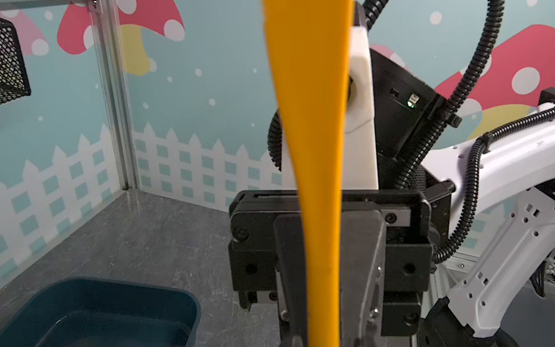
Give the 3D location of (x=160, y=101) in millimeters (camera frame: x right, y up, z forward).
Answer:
(-263, 156, 813)

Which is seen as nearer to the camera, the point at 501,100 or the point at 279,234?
the point at 279,234

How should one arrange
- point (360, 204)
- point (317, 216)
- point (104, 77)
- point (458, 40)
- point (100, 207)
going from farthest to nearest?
point (100, 207) → point (104, 77) → point (458, 40) → point (360, 204) → point (317, 216)

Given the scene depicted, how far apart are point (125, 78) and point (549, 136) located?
822 millimetres

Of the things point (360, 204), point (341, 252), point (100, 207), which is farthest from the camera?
point (100, 207)

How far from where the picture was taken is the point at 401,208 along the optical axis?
0.157m

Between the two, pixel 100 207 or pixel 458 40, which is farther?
pixel 100 207

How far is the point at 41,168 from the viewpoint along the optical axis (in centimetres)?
71.2

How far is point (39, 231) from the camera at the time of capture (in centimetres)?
73.8

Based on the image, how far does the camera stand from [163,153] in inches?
34.67

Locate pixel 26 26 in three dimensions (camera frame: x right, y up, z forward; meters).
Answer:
(-0.418, 0.233, 0.629)

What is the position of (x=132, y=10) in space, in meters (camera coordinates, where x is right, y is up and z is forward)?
(-0.293, 0.318, 0.734)

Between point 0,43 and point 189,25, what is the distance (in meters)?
0.349

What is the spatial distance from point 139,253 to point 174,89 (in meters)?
0.338

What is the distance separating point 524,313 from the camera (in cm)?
60.3

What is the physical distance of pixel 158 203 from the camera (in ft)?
2.784

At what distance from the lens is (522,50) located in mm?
525

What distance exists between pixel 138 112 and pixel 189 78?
0.170m

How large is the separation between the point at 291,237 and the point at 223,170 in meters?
0.721

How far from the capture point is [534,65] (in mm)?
528

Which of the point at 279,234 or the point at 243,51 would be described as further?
the point at 243,51

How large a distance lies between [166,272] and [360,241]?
615 mm

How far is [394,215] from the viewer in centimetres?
15.8
